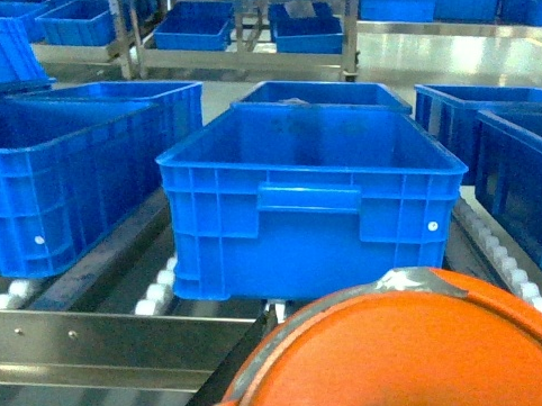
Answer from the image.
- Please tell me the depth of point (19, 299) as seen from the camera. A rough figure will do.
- 21 inches.
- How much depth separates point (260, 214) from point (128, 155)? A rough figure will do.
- 12 inches.
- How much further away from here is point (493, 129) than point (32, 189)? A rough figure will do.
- 9 inches.
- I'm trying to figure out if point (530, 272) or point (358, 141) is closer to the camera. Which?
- Point (530, 272).
